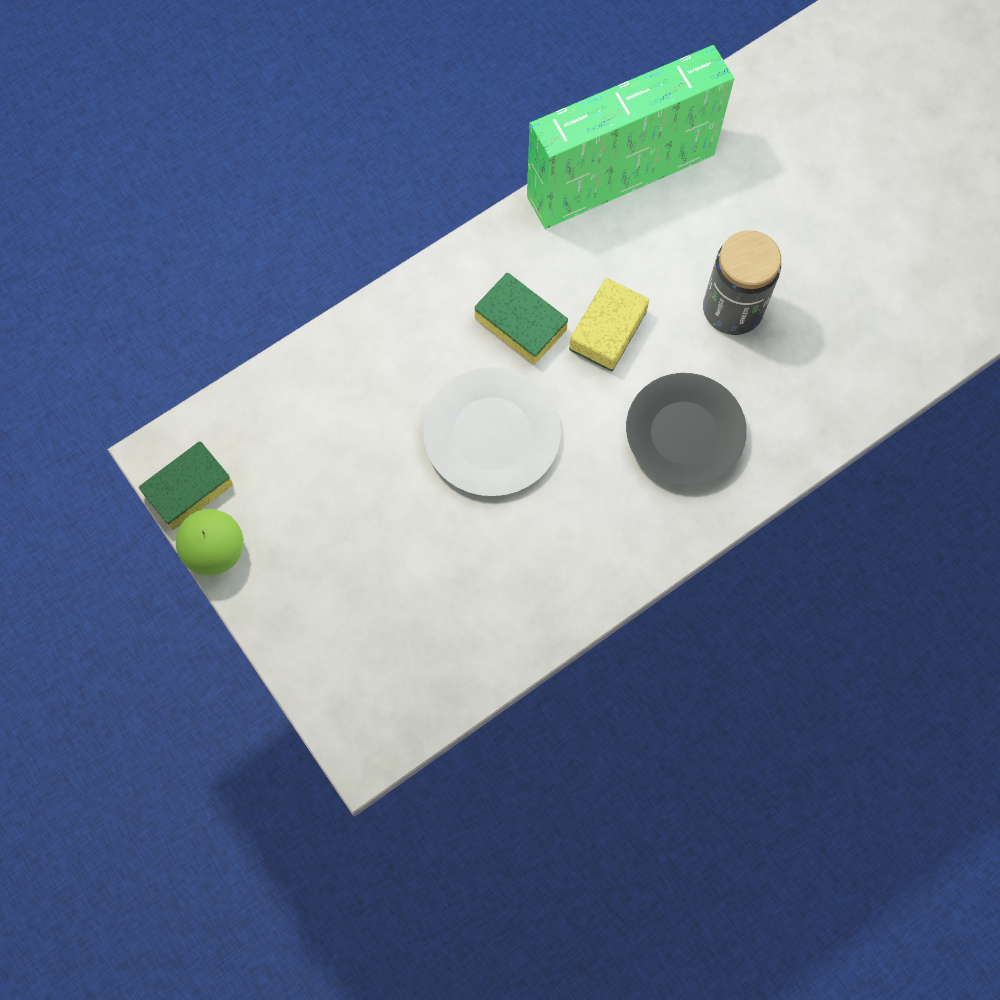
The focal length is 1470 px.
Q: need width of the plate at (686, 429)
(Unit: metres)
A: 0.15 m
Q: How wide does the jar measure, in metres?
A: 0.08 m
Q: For this image, determine the depth of the jar. (Unit: metres)
A: 1.82 m
